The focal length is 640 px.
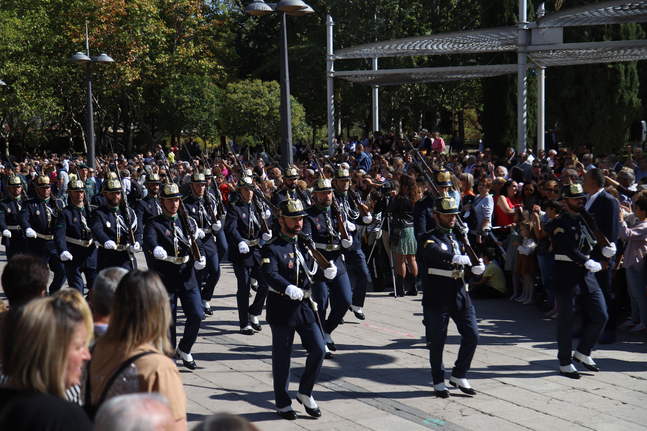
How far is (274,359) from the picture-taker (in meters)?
5.56

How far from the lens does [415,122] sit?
122 feet

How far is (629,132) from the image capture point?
24578mm

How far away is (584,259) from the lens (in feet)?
21.1

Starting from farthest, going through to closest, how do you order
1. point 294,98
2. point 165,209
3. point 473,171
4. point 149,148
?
point 149,148 → point 294,98 → point 473,171 → point 165,209

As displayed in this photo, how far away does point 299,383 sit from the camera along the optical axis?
620cm

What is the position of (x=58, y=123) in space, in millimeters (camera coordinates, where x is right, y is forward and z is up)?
(-15967, 38906, 5554)

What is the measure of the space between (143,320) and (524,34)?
1278 cm

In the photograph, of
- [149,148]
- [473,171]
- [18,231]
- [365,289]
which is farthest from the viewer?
[149,148]

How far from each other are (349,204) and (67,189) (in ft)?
14.4

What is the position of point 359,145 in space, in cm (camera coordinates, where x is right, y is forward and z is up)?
(101, 1816, 197)

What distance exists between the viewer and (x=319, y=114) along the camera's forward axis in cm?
3756

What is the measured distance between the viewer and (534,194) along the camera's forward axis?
408 inches

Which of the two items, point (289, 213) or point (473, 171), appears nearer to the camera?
point (289, 213)

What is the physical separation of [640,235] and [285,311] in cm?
462

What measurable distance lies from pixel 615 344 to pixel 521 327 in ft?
3.89

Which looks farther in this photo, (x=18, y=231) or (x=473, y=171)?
(x=473, y=171)

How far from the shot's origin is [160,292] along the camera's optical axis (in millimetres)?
3115

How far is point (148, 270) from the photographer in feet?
11.0

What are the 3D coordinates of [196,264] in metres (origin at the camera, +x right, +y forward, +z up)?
(-1.37, 6.99, -0.54)

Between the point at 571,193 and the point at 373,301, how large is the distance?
4082mm

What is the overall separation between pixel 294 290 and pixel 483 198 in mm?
5633

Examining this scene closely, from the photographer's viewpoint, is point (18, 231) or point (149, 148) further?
point (149, 148)
